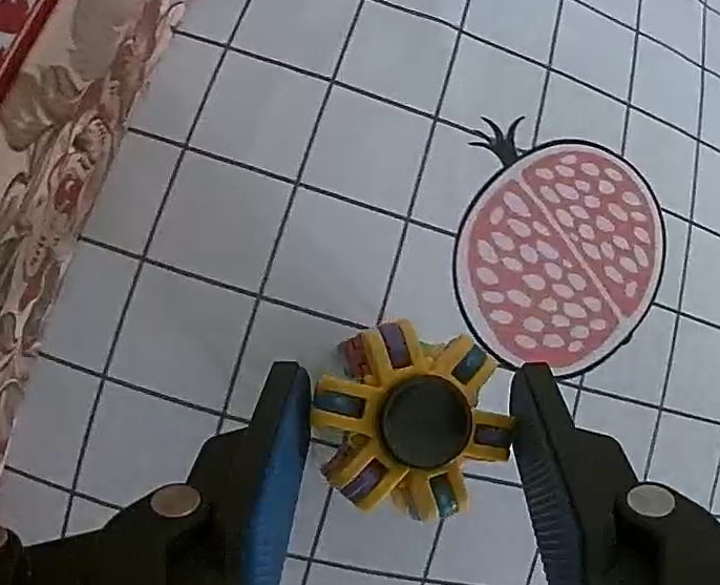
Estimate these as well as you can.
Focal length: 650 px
How far are the point at (x=17, y=65) and the yellow spinner toy at (x=419, y=419) from each other, in millimeters? Answer in JSON.

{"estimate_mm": 83}

What's the distance to the yellow spinner toy at (x=419, y=419) from the camera position, in millimeters? Answer in JSON.

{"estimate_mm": 108}

Does the point at (x=347, y=88) or the point at (x=12, y=276) sit farther from the camera? Answer in JSON.

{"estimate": "point at (x=347, y=88)"}

Say the depth of the point at (x=450, y=536). Measure in millimeters. Answer in JSON.

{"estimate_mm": 150}

What is the direct line distance between the point at (x=213, y=399) and the point at (x=12, y=276), in millimeters? Answer in JSON.

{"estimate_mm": 56}

Check whether the point at (x=139, y=530) lies at a greater depth than the point at (x=213, y=399). Answer in JSON.

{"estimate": false}

Give an estimate of the distance between the point at (x=450, y=536) and the point at (x=347, y=88). Measure in millimeters. Answer in JSON.

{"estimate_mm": 114}

